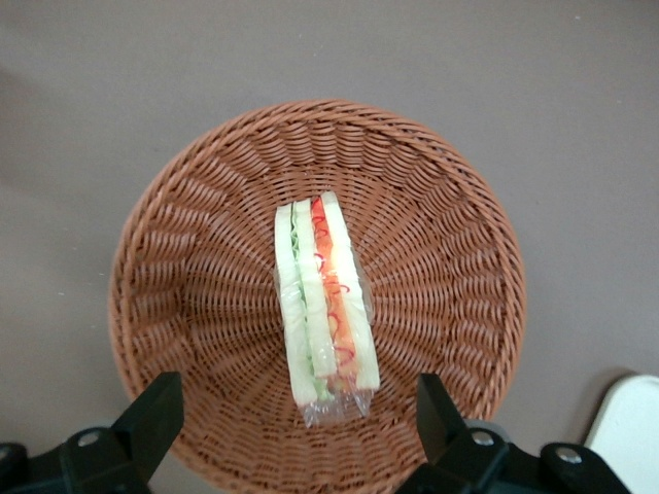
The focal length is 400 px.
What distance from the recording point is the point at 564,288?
349 mm

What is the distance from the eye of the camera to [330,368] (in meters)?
0.212

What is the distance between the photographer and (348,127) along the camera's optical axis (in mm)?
278

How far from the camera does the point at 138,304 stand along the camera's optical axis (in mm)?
283

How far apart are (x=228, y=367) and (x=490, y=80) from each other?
32.3 centimetres

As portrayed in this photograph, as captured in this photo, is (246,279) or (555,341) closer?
(246,279)

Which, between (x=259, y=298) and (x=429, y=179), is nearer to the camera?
(x=429, y=179)

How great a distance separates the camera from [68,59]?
0.312 m

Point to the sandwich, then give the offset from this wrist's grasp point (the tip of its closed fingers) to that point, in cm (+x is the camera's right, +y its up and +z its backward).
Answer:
(324, 298), offset (0.8, 2.5, -7.3)

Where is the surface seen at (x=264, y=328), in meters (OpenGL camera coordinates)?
(-0.055, -0.061, -0.321)

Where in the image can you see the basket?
[206,206]

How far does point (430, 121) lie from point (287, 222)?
15.4 cm

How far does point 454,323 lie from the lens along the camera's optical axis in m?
0.328

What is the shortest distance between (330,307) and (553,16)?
31.5 cm

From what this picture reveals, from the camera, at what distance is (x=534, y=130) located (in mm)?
340

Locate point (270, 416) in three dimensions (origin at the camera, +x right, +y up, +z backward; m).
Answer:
(-0.051, -0.134, -0.325)

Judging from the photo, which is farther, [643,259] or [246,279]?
[643,259]

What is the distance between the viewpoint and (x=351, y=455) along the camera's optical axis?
31.3 centimetres

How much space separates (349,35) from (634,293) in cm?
33.5
